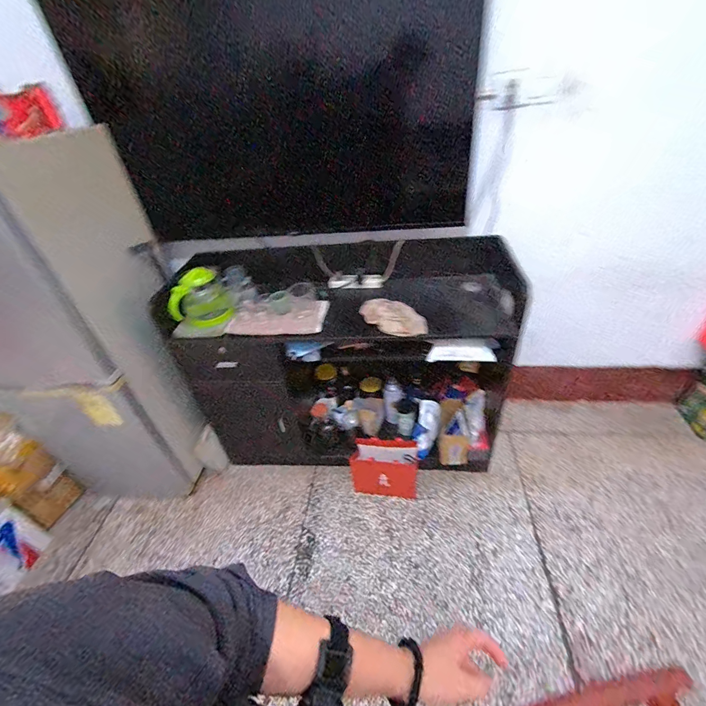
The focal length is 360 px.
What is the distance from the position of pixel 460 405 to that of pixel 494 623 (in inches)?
29.92

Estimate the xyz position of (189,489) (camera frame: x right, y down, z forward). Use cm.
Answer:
(-76.1, 63.5, 166.6)

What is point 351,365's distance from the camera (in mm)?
1690

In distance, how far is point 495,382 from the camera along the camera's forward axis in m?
1.471

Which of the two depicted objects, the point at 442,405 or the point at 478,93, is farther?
the point at 442,405

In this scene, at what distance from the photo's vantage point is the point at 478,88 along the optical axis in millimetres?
1022

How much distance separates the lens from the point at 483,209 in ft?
4.103

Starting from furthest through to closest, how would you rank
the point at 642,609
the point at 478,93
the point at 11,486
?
the point at 11,486, the point at 642,609, the point at 478,93

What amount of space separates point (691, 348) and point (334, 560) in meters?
1.777

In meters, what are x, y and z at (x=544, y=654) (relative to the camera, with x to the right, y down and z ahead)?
(0.588, 0.924, 1.096)

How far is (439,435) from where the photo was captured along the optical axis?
1.557 meters

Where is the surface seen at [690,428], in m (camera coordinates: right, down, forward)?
(1.633, 0.368, 1.730)

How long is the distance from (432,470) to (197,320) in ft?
3.917

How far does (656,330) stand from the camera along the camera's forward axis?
1.637 m

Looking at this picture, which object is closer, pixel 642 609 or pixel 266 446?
pixel 642 609

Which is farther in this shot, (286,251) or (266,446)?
(266,446)

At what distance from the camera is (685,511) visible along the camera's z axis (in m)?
1.412

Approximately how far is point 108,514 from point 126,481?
0.145 metres

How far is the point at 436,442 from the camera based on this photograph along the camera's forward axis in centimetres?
156.8

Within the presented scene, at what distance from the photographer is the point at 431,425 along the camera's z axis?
1492mm

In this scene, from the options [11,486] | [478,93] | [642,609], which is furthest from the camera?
[11,486]

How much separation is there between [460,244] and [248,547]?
1.441 m

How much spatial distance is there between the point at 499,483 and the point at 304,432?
903 mm
